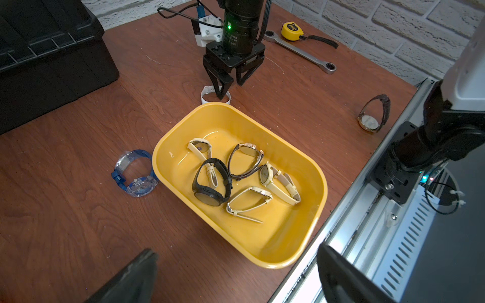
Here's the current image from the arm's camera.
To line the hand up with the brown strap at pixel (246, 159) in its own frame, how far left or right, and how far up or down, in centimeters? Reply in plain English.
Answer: In the tool frame, pointing the fingers straight at the brown strap at pixel (246, 159) calls for a shift of 1.4 cm to the right and 6.4 cm down.
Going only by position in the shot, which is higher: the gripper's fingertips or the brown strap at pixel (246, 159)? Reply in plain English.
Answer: The brown strap at pixel (246, 159) is higher in the shot.
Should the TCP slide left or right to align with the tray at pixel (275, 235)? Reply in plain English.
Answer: To grasp the tray at pixel (275, 235), the jaws have to slide right.
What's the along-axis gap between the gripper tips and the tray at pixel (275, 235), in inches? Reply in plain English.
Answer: The fingertips would draw level with the tray at pixel (275, 235) after a forward move of 4.7 in.
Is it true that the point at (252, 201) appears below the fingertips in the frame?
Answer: No.
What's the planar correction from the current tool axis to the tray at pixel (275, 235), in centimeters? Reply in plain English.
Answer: Aligning the claw with the tray at pixel (275, 235) in the gripper's frame takes 5.7 cm to the right and 13.8 cm down.
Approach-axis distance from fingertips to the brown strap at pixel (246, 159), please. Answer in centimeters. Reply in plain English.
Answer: The forward offset of the brown strap at pixel (246, 159) from the gripper's fingertips along the tool axis is 21.9 cm.
